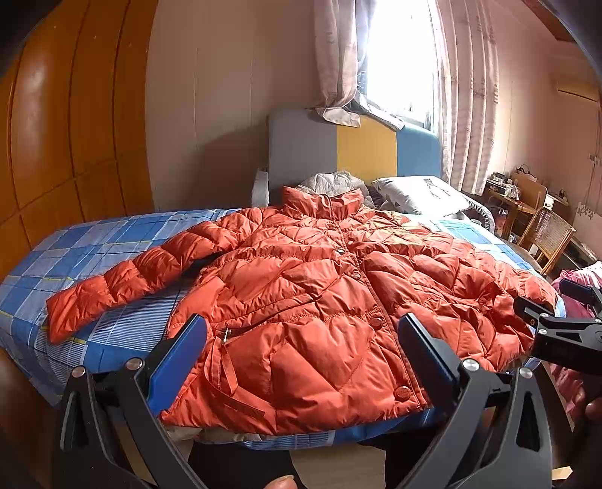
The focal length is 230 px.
Prompt: What depth would a depth sensor at the camera report for the orange quilted puffer jacket located at x=320, y=301?
Response: 11.6 inches

Prompt: What depth would a depth sensor at the camera report for point x=464, y=127?
Response: 46.6 inches

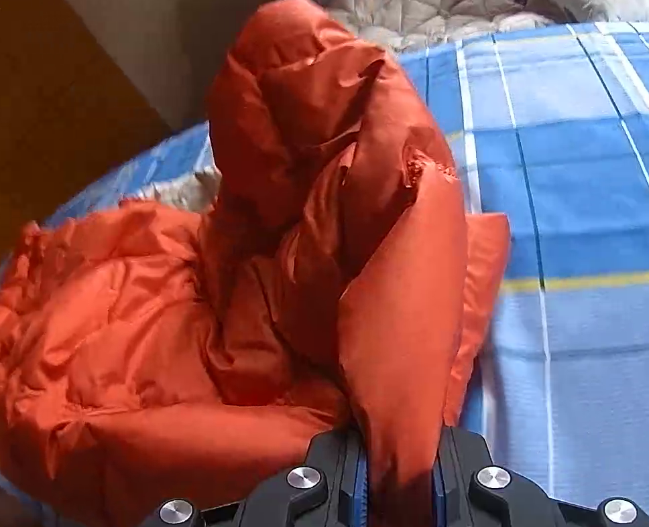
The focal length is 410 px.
Prompt: What depth would a depth sensor at the camera report for point x=109, y=169?
Response: 58.3 inches

Prompt: What depth would a depth sensor at the camera report for point x=566, y=339?
Response: 8.0 inches

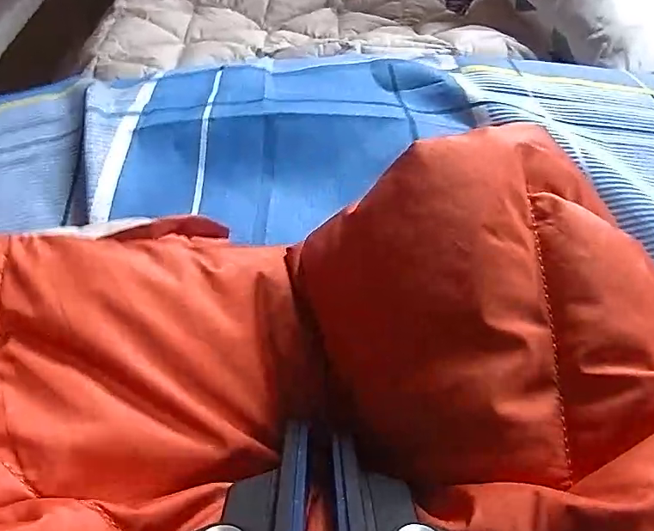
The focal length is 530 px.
Prompt: What depth would a depth sensor at the camera report for point x=519, y=30?
Response: 21.4 inches

Prompt: What depth would a depth sensor at the camera report for the blue plaid bedspread located at x=276, y=145?
Response: 9.3 inches

